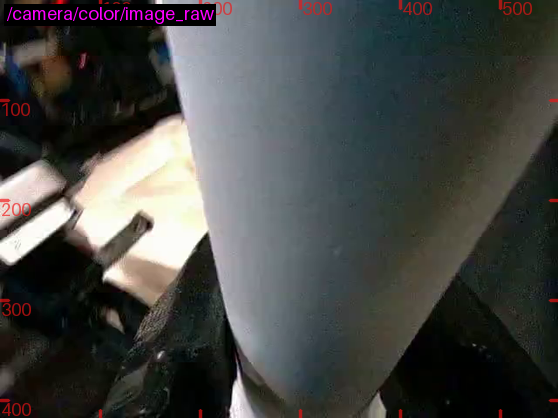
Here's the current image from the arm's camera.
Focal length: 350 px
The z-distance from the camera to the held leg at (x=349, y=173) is 0.04 metres.
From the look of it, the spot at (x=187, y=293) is 0.07 metres from the camera.
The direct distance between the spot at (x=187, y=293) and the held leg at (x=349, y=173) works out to 0.05 metres.
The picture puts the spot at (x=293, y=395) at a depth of 0.08 metres.
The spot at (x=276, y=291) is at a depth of 0.06 metres.
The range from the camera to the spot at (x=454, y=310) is 0.07 metres.
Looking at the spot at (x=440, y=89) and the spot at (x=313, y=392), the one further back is the spot at (x=313, y=392).
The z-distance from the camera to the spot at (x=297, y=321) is 0.06 metres.
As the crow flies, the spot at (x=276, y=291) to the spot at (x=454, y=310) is 0.04 metres.
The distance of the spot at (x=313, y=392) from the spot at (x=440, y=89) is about 0.07 metres.
